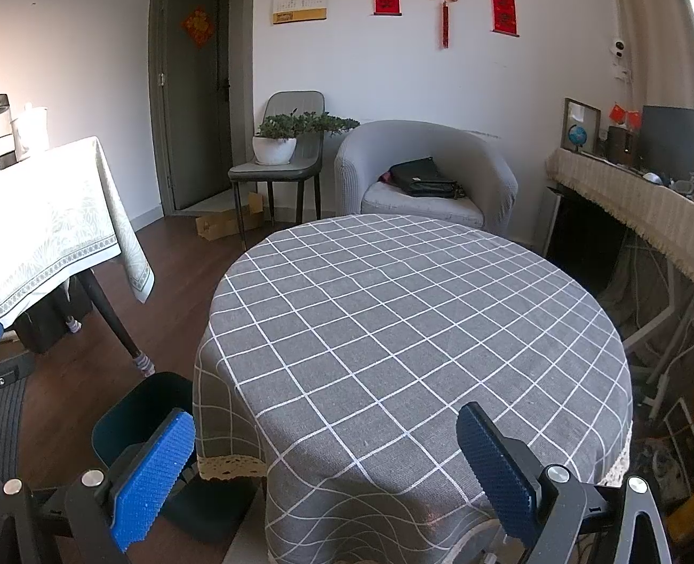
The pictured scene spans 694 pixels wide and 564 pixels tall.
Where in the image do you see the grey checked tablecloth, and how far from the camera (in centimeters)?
[405, 338], 28.0 centimeters

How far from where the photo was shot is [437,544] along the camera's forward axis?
0.164m

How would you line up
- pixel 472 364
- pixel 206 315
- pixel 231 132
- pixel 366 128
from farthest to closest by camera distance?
pixel 231 132 → pixel 366 128 → pixel 206 315 → pixel 472 364

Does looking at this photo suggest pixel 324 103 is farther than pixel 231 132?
No

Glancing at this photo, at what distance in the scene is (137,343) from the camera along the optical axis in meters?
0.984

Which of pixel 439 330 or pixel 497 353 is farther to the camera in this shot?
pixel 439 330

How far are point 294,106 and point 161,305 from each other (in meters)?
1.225

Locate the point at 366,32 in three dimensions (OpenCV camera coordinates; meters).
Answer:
(0.132, -1.350, 1.385)

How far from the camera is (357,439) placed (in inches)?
7.39

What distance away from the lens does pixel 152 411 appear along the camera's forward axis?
0.512m

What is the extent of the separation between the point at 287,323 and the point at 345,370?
0.077 meters

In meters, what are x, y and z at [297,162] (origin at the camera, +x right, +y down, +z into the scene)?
(-0.235, -0.598, 1.545)

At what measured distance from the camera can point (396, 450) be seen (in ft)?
0.596

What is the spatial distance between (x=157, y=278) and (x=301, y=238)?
4.134ft

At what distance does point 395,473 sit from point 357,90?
1.810m

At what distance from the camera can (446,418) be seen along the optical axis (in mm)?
204

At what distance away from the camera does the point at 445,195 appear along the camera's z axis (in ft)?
4.344

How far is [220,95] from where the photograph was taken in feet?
7.967

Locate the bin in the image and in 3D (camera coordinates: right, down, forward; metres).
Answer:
[138,423], at (-0.388, 0.257, 0.479)
